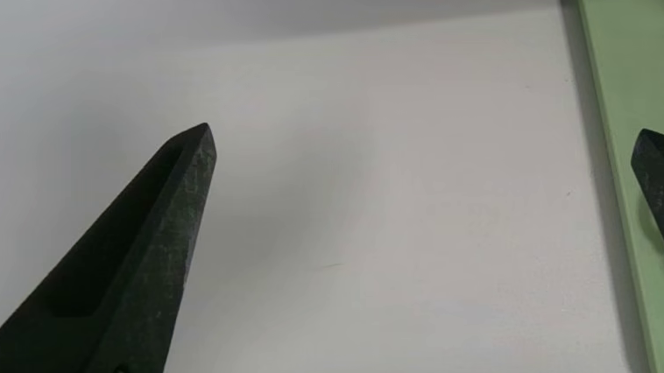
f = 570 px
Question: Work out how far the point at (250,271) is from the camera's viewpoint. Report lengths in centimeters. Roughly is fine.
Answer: approx. 30 cm

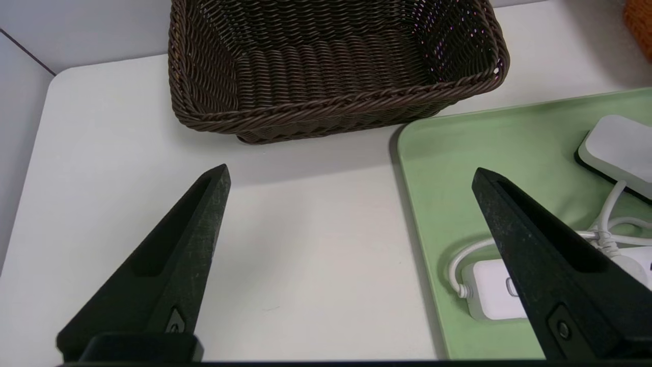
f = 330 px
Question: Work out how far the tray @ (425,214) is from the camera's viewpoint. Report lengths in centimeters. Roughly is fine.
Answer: approx. 33 cm

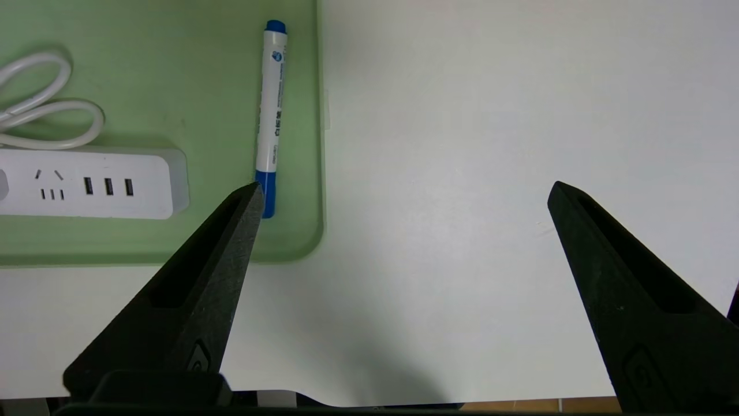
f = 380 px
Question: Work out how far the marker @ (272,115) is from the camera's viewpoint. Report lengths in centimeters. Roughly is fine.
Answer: approx. 28 cm

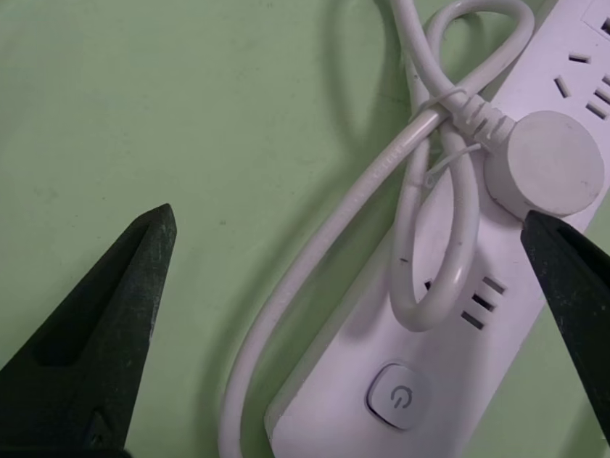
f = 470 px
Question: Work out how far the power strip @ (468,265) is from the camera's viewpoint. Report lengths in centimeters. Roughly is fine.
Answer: approx. 12 cm

